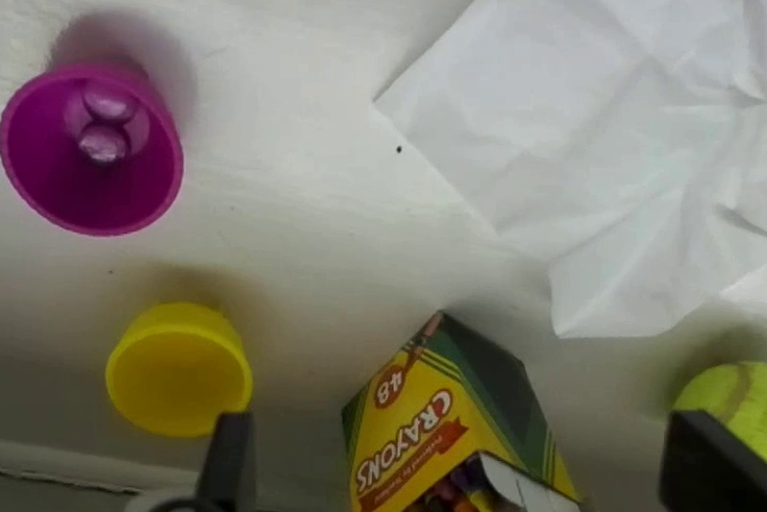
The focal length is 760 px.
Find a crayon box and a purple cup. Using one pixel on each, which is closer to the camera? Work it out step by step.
Crayon box: pixel (418, 423), depth ≈ 30.4 cm
Purple cup: pixel (84, 186), depth ≈ 27.1 cm
Comparison: 27.1 < 30.4
Answer: purple cup
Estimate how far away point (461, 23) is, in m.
0.257
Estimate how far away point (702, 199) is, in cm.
29.6
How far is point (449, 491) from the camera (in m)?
0.274
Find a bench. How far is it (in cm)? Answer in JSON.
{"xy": [281, 206], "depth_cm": 29.7}
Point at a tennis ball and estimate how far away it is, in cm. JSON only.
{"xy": [753, 413], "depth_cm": 31.8}
